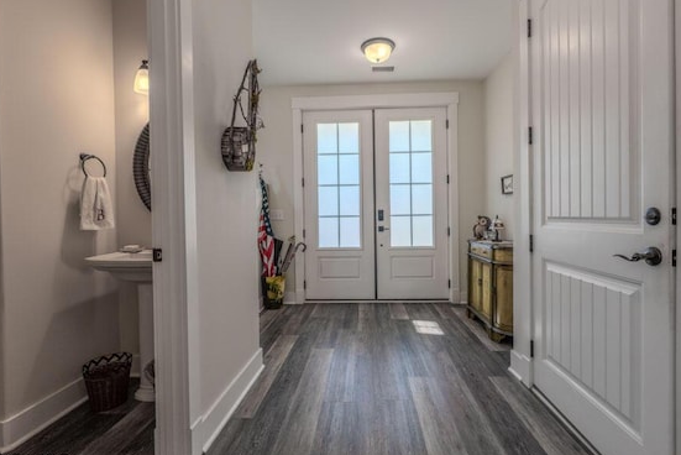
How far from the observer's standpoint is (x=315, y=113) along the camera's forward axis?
3994mm

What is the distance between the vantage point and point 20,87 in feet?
5.43

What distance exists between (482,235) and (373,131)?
1684mm

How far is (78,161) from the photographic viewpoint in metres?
1.99

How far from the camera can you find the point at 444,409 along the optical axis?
70.6 inches

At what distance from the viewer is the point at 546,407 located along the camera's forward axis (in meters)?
1.78

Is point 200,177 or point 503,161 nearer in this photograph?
point 200,177

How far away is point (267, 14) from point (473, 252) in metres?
2.73

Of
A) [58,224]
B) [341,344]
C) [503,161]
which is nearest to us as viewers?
[58,224]

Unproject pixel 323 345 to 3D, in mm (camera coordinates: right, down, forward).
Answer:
(-133, 936, 2732)

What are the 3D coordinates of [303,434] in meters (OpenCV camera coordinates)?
(-0.17, 0.97, 1.62)

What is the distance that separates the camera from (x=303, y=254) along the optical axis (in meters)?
4.06

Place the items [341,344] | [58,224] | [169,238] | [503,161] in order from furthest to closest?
1. [503,161]
2. [341,344]
3. [58,224]
4. [169,238]

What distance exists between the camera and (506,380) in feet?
6.91

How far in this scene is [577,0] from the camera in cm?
152

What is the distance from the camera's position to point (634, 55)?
121 cm

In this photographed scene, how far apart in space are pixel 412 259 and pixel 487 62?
2.24m

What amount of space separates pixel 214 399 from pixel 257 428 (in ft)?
0.83

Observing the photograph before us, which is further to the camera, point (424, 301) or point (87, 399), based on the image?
point (424, 301)

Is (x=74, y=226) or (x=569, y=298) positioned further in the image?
(x=74, y=226)

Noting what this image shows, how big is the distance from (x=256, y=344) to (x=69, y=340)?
1.01 m

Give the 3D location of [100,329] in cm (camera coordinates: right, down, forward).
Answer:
(-146, 62, 214)

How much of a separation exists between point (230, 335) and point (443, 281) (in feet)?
9.09
